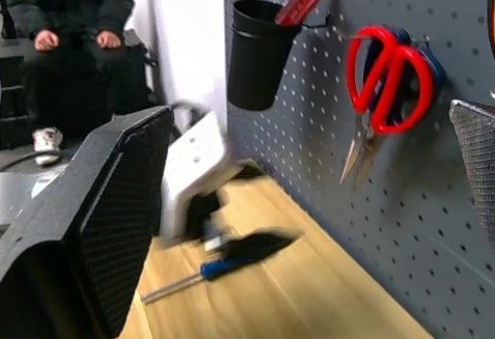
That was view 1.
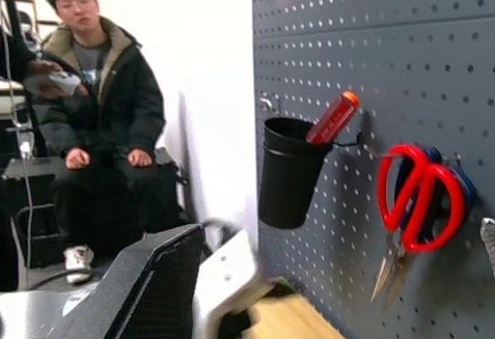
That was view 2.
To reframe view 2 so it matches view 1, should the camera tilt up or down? down
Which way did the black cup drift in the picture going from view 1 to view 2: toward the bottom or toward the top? toward the bottom
